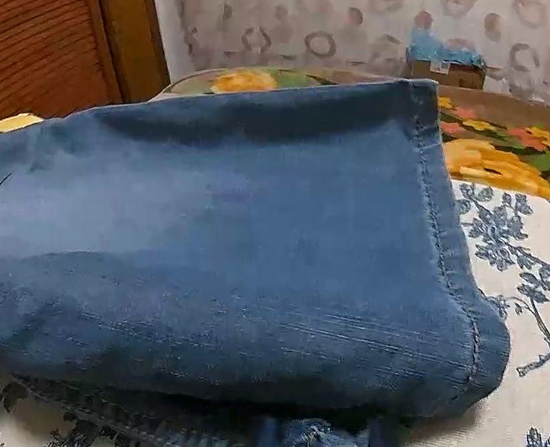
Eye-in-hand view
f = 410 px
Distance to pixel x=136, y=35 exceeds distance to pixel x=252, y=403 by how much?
5.4 feet
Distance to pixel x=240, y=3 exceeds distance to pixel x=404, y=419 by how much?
5.5 feet
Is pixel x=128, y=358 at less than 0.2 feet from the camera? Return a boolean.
False
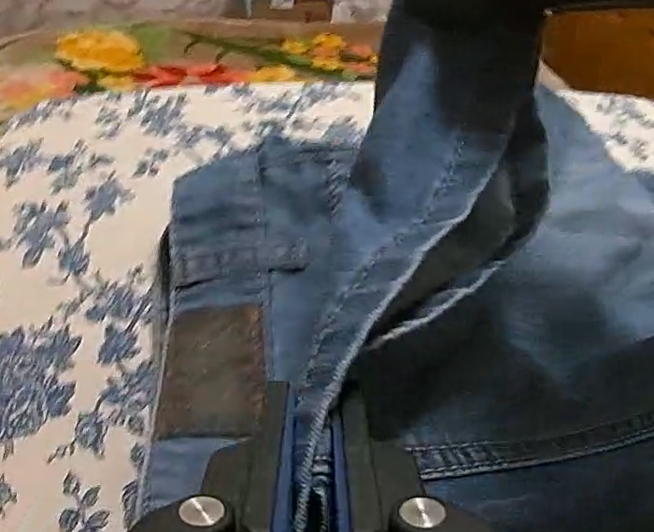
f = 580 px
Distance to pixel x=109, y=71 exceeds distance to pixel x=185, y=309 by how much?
2.7 feet
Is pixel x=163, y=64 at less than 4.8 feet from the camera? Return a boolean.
True
